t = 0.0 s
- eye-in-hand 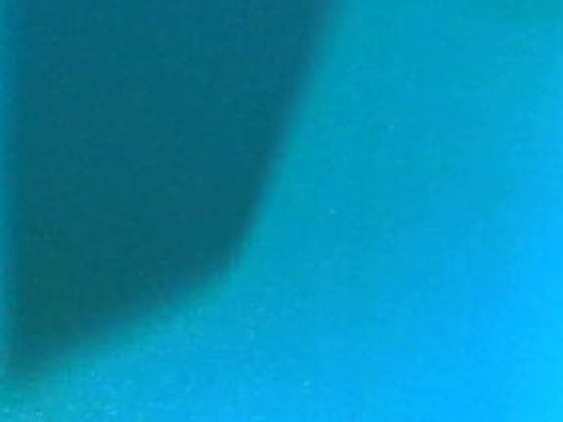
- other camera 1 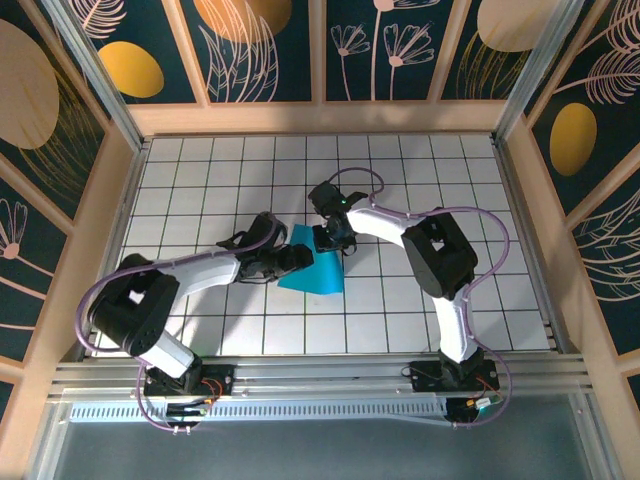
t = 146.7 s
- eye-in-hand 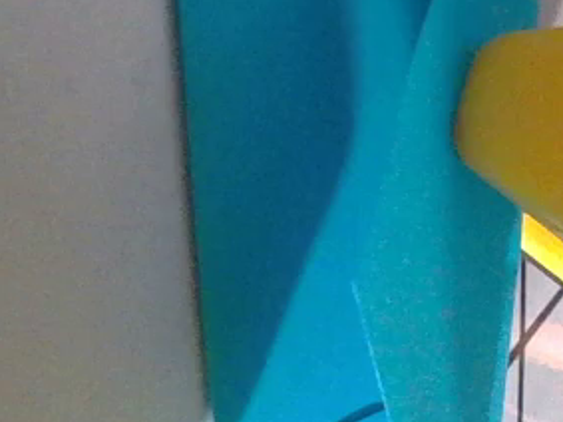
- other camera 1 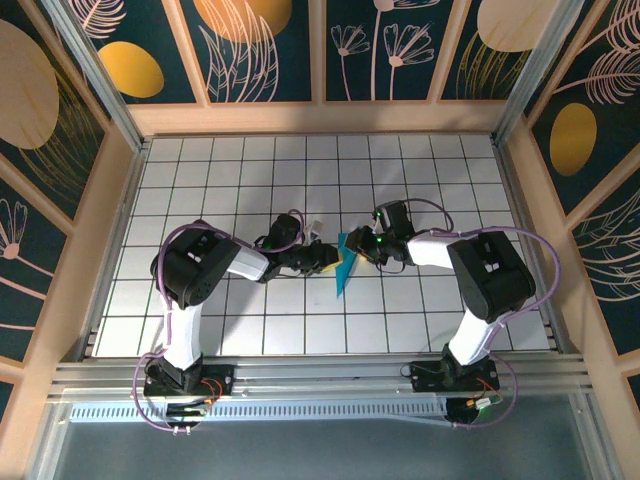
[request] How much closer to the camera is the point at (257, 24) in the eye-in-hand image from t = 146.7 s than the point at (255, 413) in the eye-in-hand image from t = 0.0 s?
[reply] 2.8 cm.
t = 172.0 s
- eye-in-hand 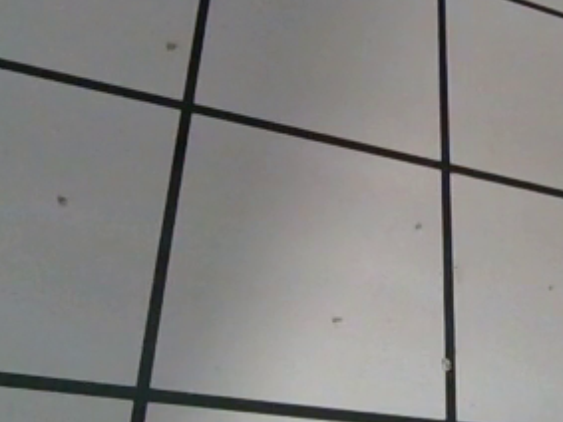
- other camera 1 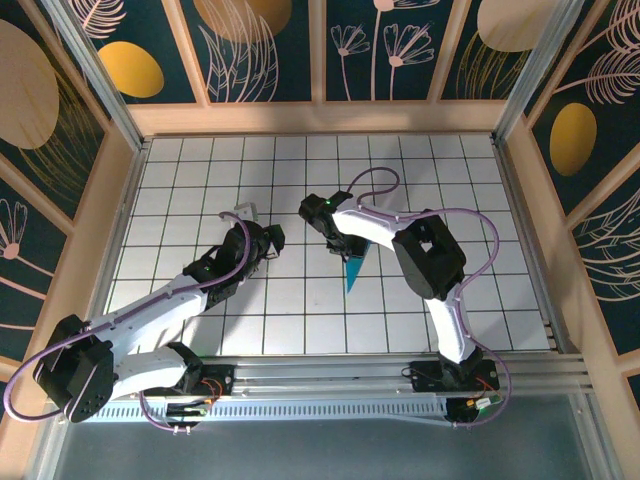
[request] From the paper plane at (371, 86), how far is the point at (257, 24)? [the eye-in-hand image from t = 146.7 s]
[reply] 2.4 cm.
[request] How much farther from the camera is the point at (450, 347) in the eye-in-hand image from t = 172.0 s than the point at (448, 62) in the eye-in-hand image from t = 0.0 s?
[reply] 14.6 cm.
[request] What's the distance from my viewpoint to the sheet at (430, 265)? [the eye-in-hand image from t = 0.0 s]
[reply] 12.8 cm.
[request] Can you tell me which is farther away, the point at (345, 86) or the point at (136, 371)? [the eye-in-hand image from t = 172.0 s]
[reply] The point at (345, 86).
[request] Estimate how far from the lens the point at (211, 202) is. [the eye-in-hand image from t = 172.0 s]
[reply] 26.7 cm.
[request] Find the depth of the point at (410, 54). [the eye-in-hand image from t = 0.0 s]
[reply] 11.9 cm.
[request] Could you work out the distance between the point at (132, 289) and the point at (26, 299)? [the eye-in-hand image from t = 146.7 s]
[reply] 1.3 cm.
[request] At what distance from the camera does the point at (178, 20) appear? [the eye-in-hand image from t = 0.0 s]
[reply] 10.3 cm.
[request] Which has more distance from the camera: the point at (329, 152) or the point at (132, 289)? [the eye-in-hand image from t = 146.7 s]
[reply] The point at (329, 152).
